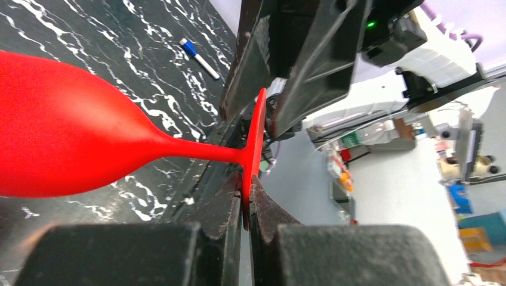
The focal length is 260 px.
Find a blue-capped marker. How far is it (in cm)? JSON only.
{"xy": [188, 47], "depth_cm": 52.7}
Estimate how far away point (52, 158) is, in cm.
11.6
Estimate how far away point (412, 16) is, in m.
0.282
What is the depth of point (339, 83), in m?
0.184
